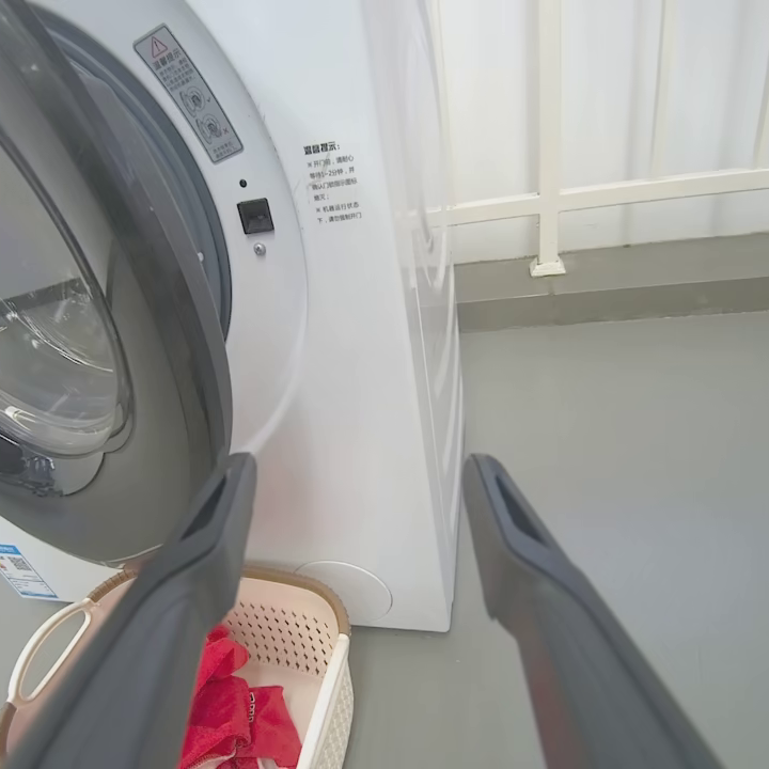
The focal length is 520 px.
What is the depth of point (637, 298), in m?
1.03
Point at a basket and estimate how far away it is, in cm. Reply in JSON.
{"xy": [287, 617], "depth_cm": 48.7}
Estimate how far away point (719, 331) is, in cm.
97.0
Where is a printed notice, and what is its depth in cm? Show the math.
Pixel: (330, 163)
Edges: (327, 142), (338, 222)
Apparent size = √((338 − 327)² + (222 − 142)²) = 81 px
True size ≈ 4.5 cm
Distance from the camera = focal length × true size ÷ apparent size = 520 × 4.5 ÷ 81 = 28.9 cm
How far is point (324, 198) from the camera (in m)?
0.31
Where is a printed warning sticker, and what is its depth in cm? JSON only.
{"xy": [165, 57], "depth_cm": 30.3}
